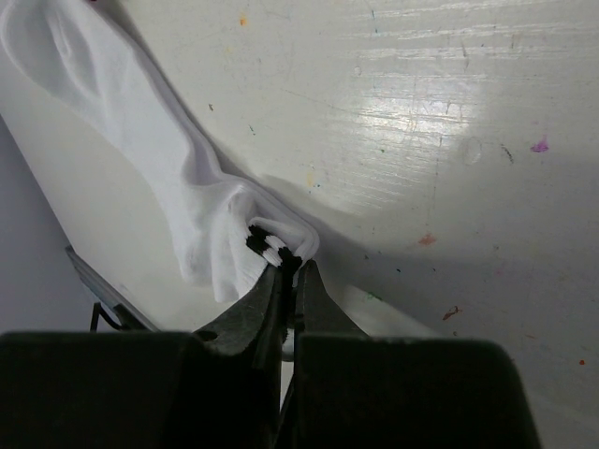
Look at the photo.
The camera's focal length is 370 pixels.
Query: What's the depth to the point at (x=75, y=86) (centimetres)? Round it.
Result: around 21 centimetres
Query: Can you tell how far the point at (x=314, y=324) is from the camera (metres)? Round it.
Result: around 0.08 metres
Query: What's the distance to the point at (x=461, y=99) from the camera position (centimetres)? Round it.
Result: around 9 centimetres
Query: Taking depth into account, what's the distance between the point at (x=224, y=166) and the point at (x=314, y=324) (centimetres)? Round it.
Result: around 11 centimetres
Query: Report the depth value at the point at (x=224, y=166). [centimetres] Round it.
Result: around 17 centimetres
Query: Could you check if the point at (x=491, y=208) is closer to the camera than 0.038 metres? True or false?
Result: false
